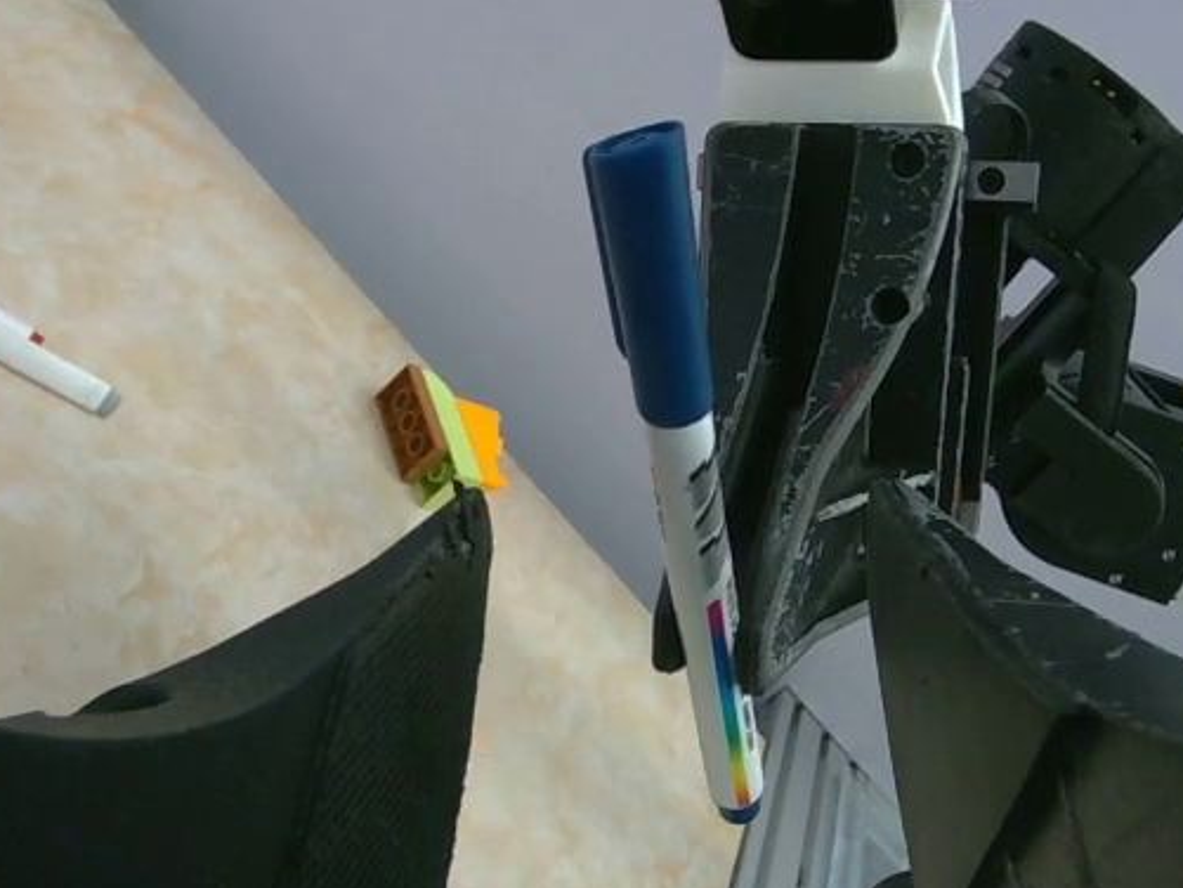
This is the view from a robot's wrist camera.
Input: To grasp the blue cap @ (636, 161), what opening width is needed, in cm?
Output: That'd be about 1.1 cm.
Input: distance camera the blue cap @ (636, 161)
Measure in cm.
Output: Looks like 11.8 cm.
